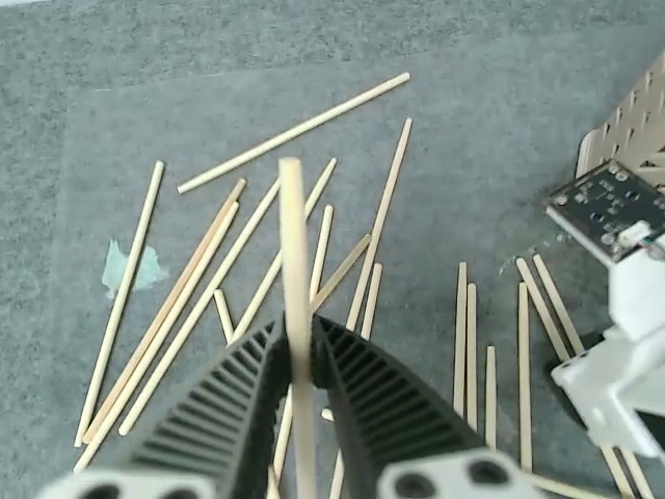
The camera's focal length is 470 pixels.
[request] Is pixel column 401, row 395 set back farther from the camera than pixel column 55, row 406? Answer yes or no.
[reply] no
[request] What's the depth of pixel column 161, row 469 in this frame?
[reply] 3.0 inches, roughly.
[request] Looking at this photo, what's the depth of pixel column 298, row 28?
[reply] 14.8 inches from the camera.
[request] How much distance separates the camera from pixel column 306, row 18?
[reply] It's 15.0 inches away.
